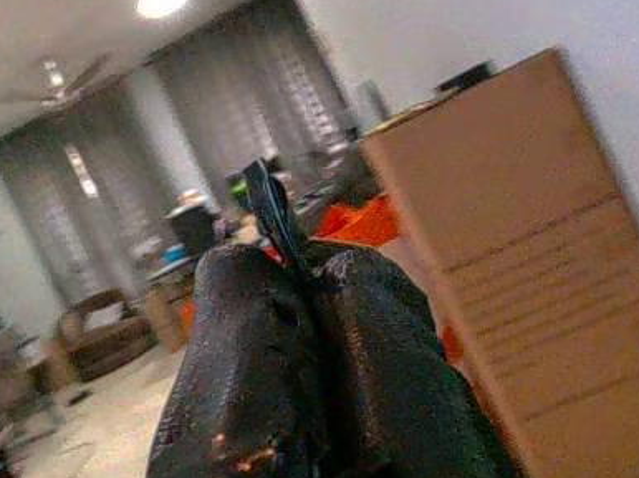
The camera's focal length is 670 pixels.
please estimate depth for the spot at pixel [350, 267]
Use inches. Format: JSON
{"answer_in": 3.3}

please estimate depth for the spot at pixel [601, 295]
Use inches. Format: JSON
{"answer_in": 23.7}

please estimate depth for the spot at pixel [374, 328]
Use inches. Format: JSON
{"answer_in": 2.8}

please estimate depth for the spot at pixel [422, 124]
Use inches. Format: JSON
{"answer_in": 23.7}

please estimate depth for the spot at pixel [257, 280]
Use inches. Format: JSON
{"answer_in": 3.2}

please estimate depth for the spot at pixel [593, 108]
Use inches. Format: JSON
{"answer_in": 23.1}

